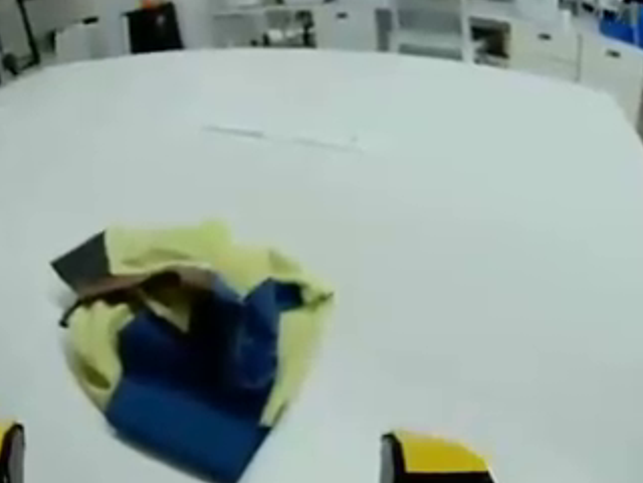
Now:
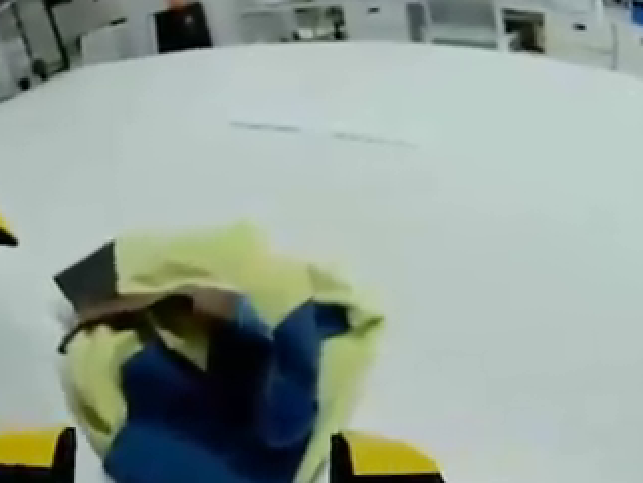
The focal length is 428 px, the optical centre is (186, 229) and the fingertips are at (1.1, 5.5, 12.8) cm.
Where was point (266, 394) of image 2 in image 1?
[236, 351]
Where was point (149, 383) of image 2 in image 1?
[141, 345]
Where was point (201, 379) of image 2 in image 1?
[184, 339]
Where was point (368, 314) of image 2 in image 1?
[319, 292]
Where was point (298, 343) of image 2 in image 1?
[261, 311]
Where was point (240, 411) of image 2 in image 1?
[215, 364]
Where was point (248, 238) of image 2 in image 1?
[217, 231]
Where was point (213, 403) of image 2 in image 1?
[194, 358]
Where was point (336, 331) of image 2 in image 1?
[292, 305]
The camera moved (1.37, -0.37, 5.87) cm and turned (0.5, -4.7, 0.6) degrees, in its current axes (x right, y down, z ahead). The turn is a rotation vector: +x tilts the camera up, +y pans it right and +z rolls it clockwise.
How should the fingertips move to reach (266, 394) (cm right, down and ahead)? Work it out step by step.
Match in image 1: (236, 351)
Lens distortion: too large to triangulate
Depth ≈ 18.2 cm
Right of the camera ≈ 3.7 cm
Down from the camera ≈ 7.5 cm
From the fingertips = (right, down, depth) − fingertips = (3.7, 7.5, 18.2) − (1.1, 5.5, 12.8) = (2.6, 2.0, 5.4) cm
Between the fingers? no
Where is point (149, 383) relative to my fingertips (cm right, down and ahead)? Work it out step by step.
Match in image 1: (141, 345)
Lens distortion: too large to triangulate
Depth ≈ 22.3 cm
Right of the camera ≈ -2.0 cm
Down from the camera ≈ 8.4 cm
From the fingertips = (right, down, depth) − fingertips = (-2.0, 8.4, 22.3) − (1.1, 5.5, 12.8) = (-3.1, 2.9, 9.5) cm
Between the fingers? no
